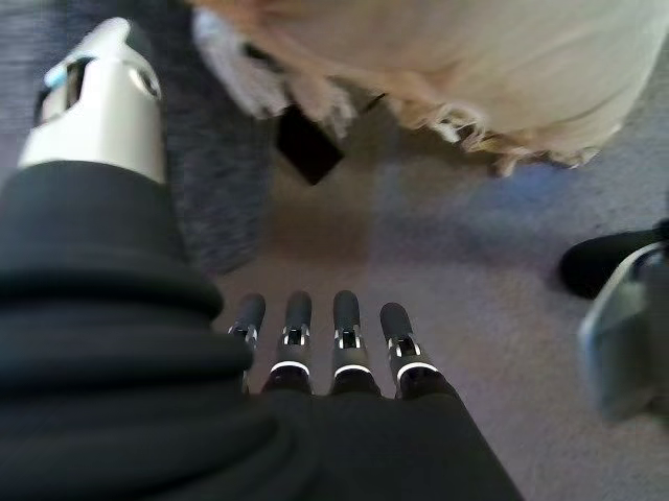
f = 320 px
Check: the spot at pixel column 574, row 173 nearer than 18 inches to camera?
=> yes
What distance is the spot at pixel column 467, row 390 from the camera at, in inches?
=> 14.5 inches
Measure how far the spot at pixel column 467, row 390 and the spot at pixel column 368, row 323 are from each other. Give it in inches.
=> 5.1 inches
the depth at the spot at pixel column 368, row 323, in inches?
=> 17.0 inches
